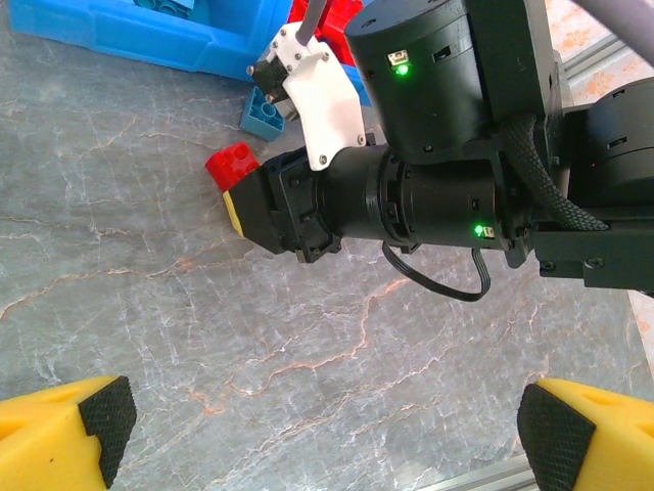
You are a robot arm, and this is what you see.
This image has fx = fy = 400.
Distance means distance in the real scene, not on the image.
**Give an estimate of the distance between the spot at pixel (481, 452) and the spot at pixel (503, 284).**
197 mm

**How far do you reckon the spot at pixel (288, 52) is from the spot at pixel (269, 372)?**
216 mm

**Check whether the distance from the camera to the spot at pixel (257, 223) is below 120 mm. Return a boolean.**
false

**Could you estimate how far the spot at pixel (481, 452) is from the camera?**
398 mm

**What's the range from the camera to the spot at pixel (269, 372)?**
298 mm

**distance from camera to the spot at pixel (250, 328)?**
299 mm

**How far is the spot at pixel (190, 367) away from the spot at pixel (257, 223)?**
106 mm

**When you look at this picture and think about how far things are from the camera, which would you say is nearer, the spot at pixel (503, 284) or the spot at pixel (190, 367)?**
the spot at pixel (190, 367)

